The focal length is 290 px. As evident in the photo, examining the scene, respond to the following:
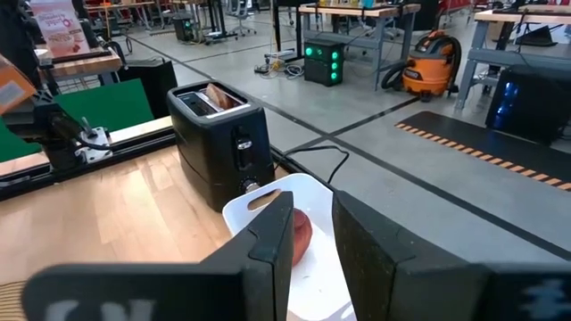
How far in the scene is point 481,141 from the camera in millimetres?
2240

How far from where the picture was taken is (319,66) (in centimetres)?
350.4

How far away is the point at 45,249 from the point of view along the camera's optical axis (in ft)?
1.449

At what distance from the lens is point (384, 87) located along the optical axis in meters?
3.302

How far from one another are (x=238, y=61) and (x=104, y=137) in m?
4.459

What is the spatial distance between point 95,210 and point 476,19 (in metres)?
2.969

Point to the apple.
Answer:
(299, 235)

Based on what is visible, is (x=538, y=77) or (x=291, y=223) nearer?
(x=291, y=223)

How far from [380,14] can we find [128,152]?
118.99 inches

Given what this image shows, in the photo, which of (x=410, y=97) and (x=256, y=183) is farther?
(x=410, y=97)

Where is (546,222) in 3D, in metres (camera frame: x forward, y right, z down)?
(1.507, 1.379, 0.335)

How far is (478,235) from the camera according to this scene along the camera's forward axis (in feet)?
4.806

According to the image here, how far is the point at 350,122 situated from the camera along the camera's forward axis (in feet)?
8.692

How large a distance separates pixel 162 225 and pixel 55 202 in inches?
9.51

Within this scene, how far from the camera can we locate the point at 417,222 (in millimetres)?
1571

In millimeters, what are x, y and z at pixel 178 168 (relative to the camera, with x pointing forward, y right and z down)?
(611, -222, 20)

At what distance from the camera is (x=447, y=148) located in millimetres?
2183

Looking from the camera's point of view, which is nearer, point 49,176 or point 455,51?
point 49,176
